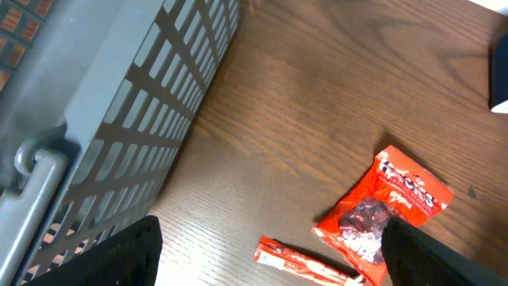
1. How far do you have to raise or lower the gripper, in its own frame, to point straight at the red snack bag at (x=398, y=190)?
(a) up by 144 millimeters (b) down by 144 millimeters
(b) down by 144 millimeters
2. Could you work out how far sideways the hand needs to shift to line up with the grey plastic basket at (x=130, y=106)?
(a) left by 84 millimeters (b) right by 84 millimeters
(a) left by 84 millimeters
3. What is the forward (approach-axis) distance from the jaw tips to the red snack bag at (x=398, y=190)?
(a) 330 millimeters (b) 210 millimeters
(b) 210 millimeters
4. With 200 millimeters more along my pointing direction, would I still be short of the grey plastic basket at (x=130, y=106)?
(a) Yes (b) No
(b) No
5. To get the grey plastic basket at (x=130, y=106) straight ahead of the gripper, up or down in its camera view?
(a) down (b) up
(b) up
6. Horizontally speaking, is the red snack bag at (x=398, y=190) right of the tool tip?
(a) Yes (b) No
(a) Yes
